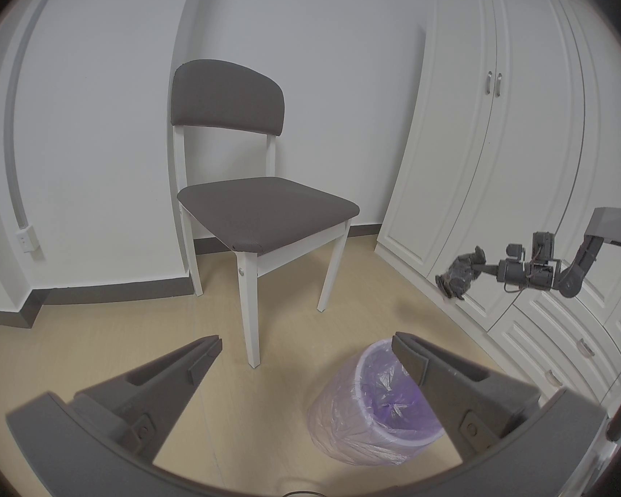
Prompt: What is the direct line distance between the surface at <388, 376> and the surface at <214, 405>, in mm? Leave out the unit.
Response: 442

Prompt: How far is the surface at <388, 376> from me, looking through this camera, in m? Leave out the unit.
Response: 0.36

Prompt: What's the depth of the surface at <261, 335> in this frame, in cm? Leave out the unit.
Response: 59

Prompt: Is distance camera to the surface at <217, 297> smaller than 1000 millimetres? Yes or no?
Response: yes

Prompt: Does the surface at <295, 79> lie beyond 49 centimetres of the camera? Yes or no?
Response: yes

